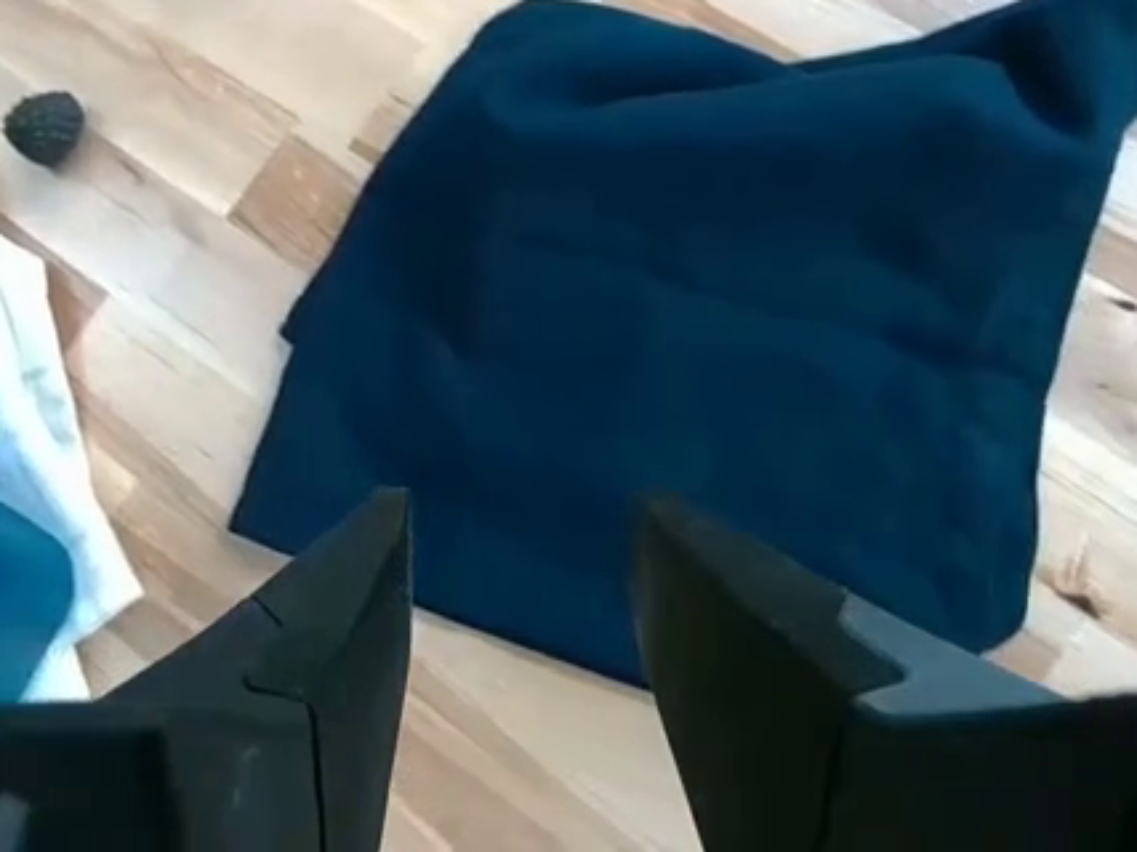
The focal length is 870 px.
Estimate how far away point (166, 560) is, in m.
0.282
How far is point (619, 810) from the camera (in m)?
0.249
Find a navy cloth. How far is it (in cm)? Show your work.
Location: (725, 318)
Edge pixels: (368, 180), (1055, 365)
Size in pixels = sqrt((1055 - 368)^2 + (365 - 180)^2) = 711 px
Actual size ≈ 21.6 cm
Distance from the camera = focal length * actual size / size in pixels = 870 * 21.6 / 711 = 26.4 cm
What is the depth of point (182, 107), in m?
0.311
